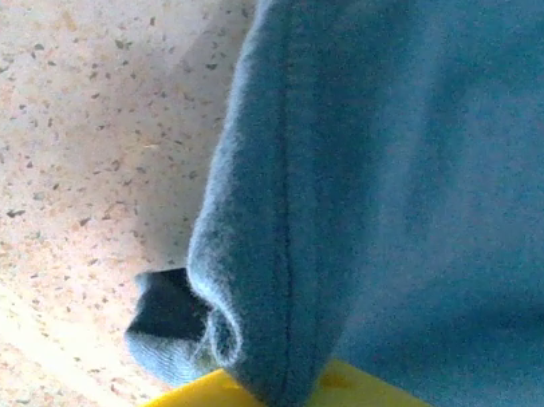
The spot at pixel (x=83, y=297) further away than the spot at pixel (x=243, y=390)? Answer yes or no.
Yes.

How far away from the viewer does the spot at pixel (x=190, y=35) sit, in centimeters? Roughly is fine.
21 centimetres.

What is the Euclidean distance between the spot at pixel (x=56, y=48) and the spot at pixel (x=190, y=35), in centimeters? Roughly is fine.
5 centimetres.

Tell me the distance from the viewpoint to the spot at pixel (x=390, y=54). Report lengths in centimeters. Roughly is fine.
18 centimetres.

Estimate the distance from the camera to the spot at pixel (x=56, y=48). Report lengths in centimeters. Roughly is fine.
20 centimetres.

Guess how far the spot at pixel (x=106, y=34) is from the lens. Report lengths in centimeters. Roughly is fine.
20 centimetres.

